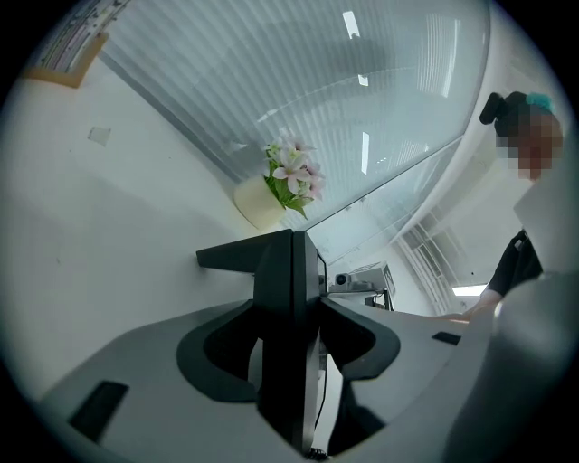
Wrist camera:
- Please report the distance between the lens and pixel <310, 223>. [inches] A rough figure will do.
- 27 inches.
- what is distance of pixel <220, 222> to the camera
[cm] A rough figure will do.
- 19 centimeters.
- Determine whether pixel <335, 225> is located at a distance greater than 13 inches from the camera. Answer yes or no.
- Yes.
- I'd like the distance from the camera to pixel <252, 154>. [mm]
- 316 millimeters.
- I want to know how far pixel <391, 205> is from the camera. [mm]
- 962 millimeters.
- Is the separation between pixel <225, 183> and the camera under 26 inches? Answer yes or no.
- Yes.
